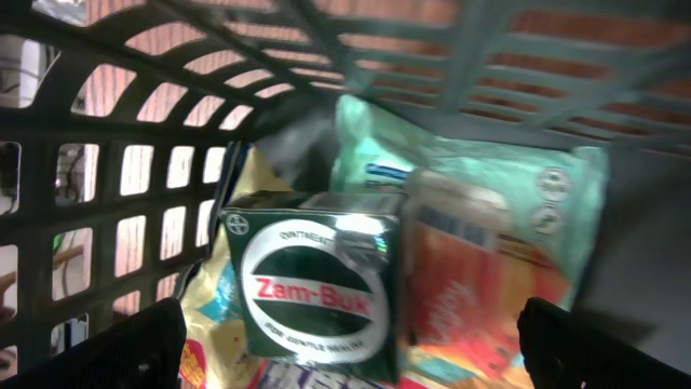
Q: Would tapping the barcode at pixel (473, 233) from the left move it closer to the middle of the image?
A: no
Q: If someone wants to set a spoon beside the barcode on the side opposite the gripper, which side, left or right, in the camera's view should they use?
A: right
